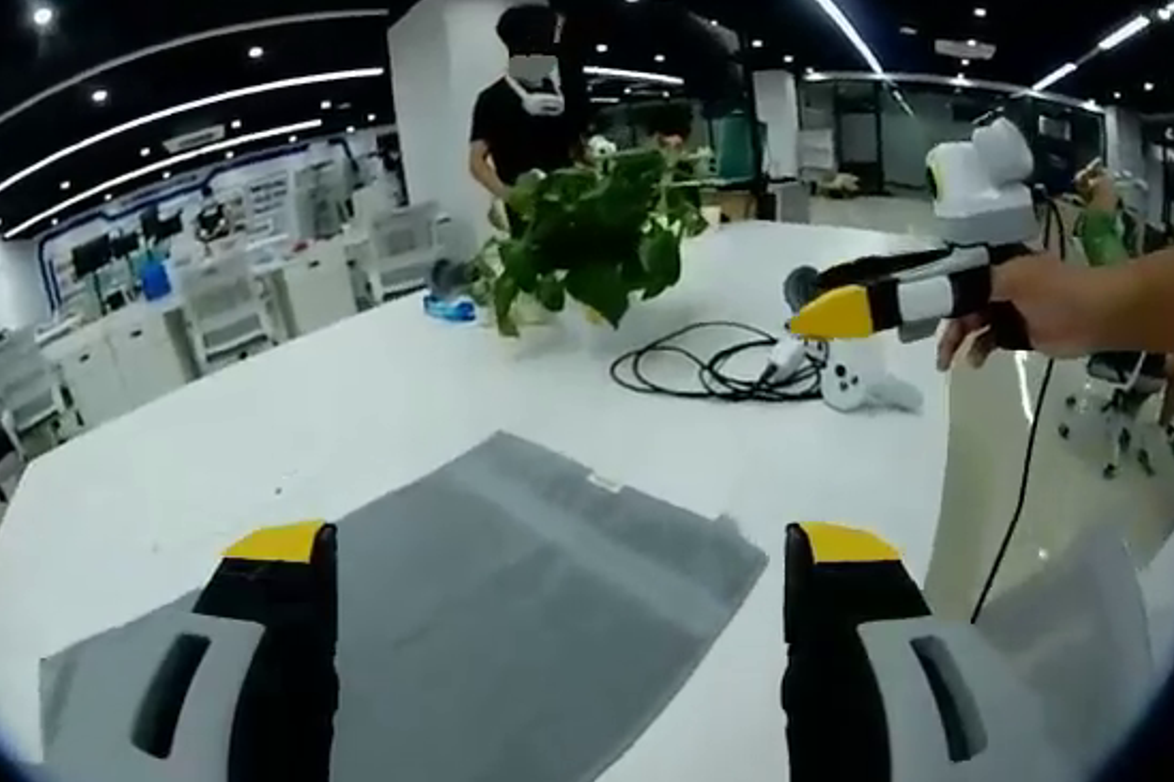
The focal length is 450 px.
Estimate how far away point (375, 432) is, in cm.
55.5
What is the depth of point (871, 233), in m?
1.36
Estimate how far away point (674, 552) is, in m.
0.34
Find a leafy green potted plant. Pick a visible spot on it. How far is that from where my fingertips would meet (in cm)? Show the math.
Where the fingertips would meet: at (572, 499), depth ~ 12.4 cm
Leafy green potted plant: at (606, 225), depth ~ 62.9 cm
Forward = object depth - fingertip depth = 62.9 - 12.4 = 50.5 cm
Right of the fingertips ~ 3.8 cm
Down from the fingertips ~ -19.1 cm
Total distance = sqrt(forward**2 + right**2 + down**2) = sqrt(50.5**2 + 3.8**2 + (-19.1)**2) = 54.1 cm
